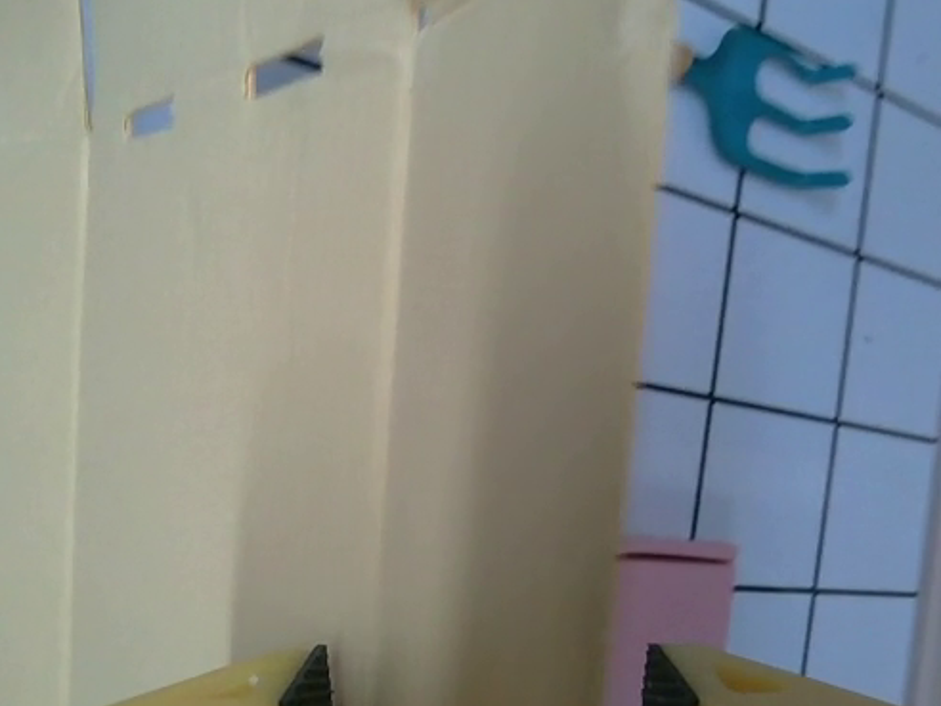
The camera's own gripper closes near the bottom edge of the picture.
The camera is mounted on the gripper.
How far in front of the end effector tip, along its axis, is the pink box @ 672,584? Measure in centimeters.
Approx. 20 centimeters.
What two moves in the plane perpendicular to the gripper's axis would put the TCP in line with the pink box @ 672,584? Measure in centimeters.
It's 9 centimeters right and 15 centimeters down.
